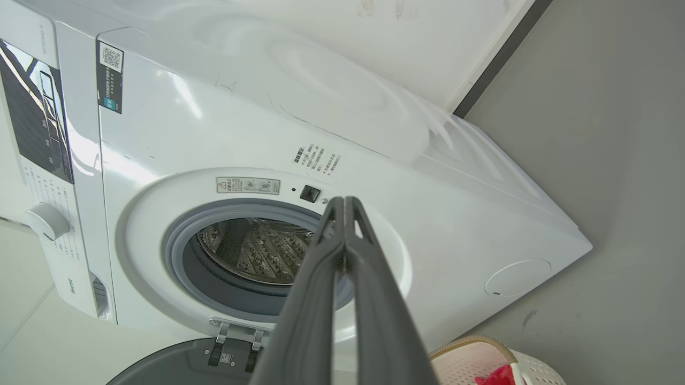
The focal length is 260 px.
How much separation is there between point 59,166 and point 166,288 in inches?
11.06

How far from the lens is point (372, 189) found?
33.1 centimetres

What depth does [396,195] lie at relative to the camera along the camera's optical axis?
337 mm

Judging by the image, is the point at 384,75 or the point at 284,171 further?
the point at 384,75

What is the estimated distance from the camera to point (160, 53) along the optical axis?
0.252m

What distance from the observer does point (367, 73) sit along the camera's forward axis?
2.246 feet

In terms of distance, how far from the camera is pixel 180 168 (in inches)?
12.18

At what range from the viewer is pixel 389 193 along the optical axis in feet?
1.098

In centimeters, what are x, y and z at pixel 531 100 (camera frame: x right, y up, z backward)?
(49.4, 23.0, -67.5)

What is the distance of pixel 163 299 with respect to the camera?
20.25 inches

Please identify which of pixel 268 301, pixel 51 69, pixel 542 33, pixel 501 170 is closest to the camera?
pixel 51 69

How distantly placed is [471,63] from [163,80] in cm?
84.7

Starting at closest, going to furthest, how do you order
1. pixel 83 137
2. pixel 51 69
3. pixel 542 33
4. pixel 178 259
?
1. pixel 51 69
2. pixel 83 137
3. pixel 178 259
4. pixel 542 33

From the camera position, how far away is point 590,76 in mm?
543

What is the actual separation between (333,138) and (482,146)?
0.495m

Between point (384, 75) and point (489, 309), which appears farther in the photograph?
point (384, 75)

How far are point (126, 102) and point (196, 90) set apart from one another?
0.077m

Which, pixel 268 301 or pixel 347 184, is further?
pixel 268 301

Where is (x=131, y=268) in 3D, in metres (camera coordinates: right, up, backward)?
(-0.361, -0.138, -0.445)

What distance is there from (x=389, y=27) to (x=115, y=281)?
2.868 feet

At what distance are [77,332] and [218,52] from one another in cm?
106.1

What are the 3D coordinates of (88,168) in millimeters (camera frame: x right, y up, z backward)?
(-309, 25, -312)

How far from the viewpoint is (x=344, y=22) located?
740 millimetres
